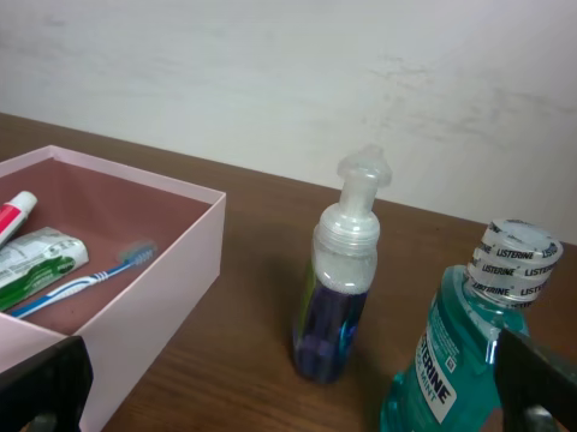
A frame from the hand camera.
(1) Any idea how far the Listerine bottle at 474,349 is from pixel 521,77?
[A] 0.839m [B] 0.463m [C] 1.520m
Solution: B
(2) Between the pump bottle at 341,301 and pixel 293,187, how far is it?
[A] 0.123m [B] 0.071m [C] 0.375m [D] 0.215m
Solution: C
(3) Of the two, the Listerine bottle at 474,349 and the pump bottle at 341,301, which is closest to the camera?
[A] the Listerine bottle [B] the pump bottle
Solution: A
(4) Please compute the straight-line distance between pixel 256,124 and pixel 171,295.
[A] 1.163m [B] 0.563m [C] 0.391m [D] 0.809m
Solution: C
(5) What depth does the camera see pixel 293,187 at?
[A] 2.273m [B] 0.617m [C] 1.185m [D] 4.362m
Solution: B
(6) For this image, is the camera closer to pixel 256,124 or not, when compared with pixel 171,295?
[A] Yes [B] No
Solution: B
